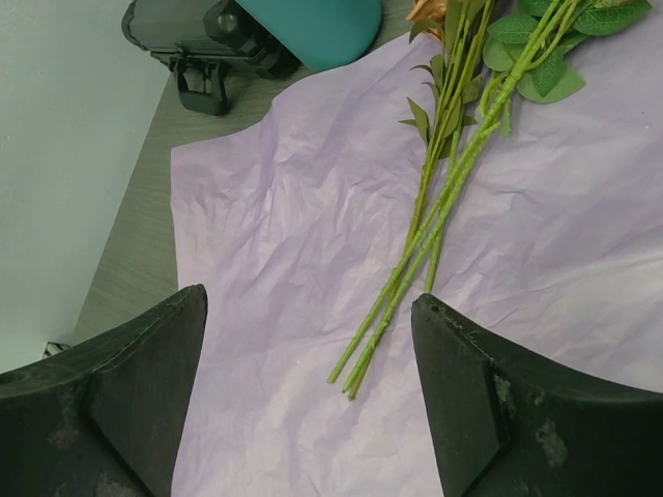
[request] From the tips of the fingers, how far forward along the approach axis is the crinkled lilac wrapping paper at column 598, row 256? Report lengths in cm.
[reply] Approx. 7.7 centimeters
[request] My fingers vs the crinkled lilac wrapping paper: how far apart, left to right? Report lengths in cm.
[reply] Right 16.5 centimeters
